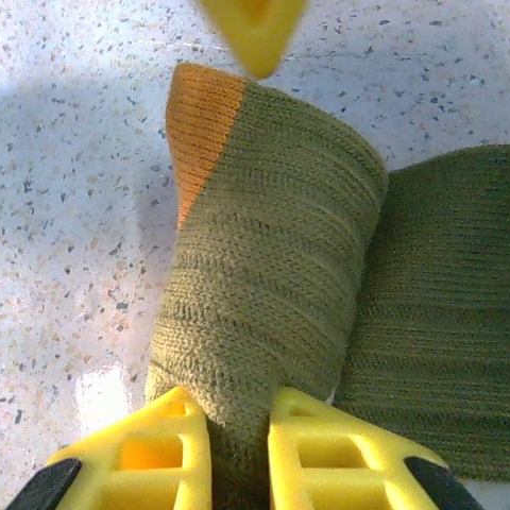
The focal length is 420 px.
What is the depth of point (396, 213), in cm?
12.3
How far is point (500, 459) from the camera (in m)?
0.097
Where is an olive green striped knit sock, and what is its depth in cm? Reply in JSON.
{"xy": [459, 366], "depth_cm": 10.5}
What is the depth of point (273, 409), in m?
0.079
